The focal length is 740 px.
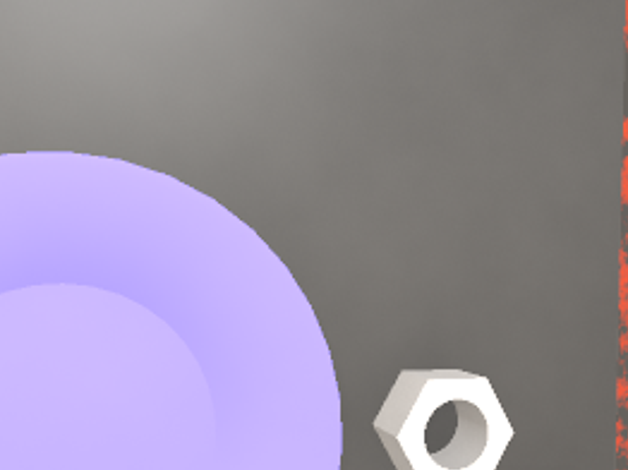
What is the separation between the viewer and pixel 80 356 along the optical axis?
192mm

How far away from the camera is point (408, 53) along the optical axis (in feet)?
0.755

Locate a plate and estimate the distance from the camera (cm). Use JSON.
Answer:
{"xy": [44, 437], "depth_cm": 18.8}

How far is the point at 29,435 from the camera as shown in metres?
0.187

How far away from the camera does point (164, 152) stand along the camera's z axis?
0.205 m

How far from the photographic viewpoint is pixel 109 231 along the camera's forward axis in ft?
0.618

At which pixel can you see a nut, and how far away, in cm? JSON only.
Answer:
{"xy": [468, 440], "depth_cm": 22.5}

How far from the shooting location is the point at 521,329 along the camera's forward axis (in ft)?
0.790

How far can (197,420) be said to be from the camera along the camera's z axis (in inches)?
7.94

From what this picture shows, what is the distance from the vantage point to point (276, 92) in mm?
216
